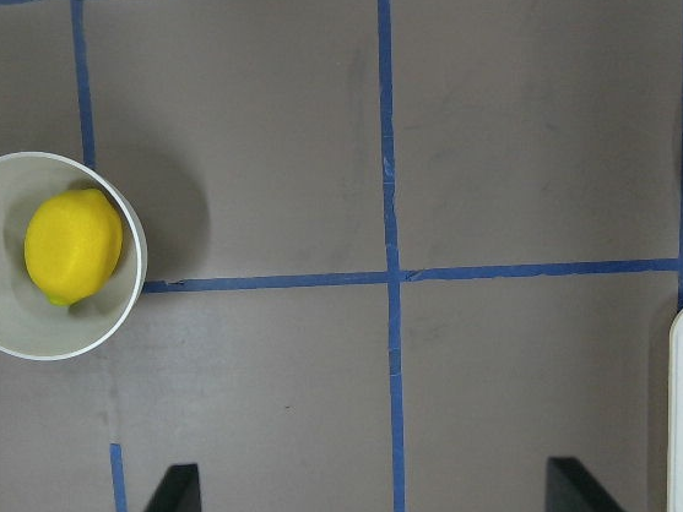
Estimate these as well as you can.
Measure how far point (43,37) and point (607,368) are from each other. (in mm)
Answer:
539
Measure how far point (540,80) and point (464,21) are from each other. (in mm)
Answer:
76
Measure how far point (516,316) and point (190,151) are from each other. (in mm)
Answer:
303
How much distance separates the camera from point (540,80)? (in mm)
Answer:
458
